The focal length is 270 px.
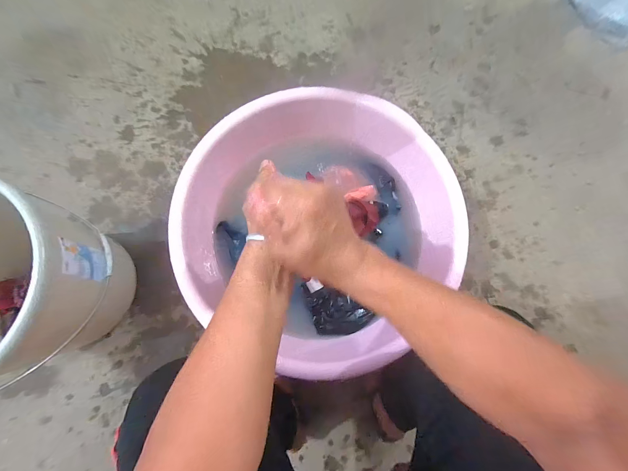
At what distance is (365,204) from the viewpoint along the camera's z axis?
42.6cm

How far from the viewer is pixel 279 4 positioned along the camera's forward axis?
0.890m

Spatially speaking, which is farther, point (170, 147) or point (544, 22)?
point (544, 22)

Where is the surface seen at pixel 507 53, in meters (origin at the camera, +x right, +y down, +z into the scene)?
(0.609, -0.573, 0.847)

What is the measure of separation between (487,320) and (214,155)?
550 mm

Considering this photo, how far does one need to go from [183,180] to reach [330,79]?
24.00 inches

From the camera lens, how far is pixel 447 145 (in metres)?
0.810

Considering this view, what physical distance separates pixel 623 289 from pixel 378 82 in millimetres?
944

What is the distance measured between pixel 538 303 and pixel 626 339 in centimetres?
27.4

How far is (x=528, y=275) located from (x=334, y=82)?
0.815m

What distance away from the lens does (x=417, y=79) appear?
84.8 centimetres

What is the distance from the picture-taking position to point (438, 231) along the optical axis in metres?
0.577

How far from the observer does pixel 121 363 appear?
0.658 metres

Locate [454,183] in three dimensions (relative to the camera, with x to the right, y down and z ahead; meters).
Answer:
(0.287, -0.107, 0.551)

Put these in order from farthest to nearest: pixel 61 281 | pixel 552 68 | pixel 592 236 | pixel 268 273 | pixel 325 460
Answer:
pixel 552 68, pixel 592 236, pixel 325 460, pixel 61 281, pixel 268 273

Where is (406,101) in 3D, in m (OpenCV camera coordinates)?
(0.284, -0.412, 0.828)

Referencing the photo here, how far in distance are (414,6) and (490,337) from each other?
1.136 m

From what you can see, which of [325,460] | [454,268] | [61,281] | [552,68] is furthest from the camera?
[552,68]

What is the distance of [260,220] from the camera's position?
22.5cm

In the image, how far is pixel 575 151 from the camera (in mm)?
810

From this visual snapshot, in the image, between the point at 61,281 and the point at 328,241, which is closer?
the point at 328,241

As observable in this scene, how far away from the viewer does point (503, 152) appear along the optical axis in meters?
0.817

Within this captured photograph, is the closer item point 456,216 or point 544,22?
point 456,216
